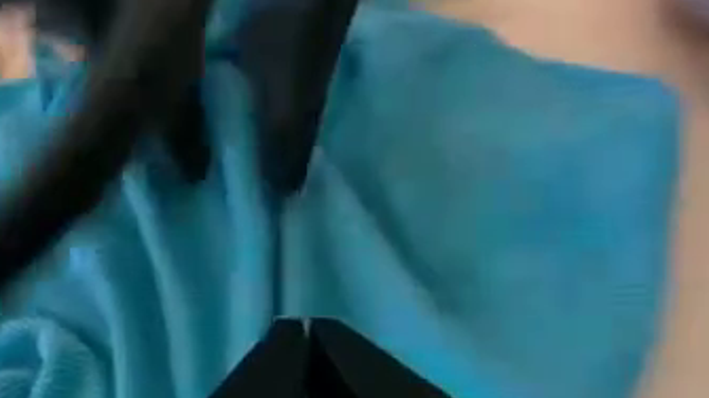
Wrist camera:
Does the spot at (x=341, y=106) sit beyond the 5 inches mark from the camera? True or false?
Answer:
true
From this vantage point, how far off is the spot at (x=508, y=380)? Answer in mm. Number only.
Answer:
207
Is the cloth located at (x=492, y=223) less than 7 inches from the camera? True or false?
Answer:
false
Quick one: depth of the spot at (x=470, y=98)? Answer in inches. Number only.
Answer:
10.9
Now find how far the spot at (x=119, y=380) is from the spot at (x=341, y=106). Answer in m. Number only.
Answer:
0.136
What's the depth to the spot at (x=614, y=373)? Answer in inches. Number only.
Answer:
8.2
